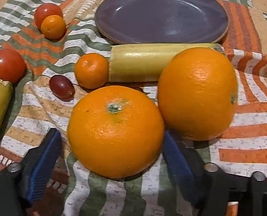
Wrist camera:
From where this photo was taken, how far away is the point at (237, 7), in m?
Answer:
Its depth is about 0.254 metres.
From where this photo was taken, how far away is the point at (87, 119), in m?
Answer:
Its depth is about 0.099 metres.
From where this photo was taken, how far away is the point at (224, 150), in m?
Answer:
Its depth is about 0.122 metres.
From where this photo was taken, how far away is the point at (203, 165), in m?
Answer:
Its depth is about 0.083 metres.
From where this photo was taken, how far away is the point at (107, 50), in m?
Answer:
Its depth is about 0.198 metres.
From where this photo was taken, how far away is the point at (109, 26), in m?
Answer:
Its depth is about 0.216 metres.
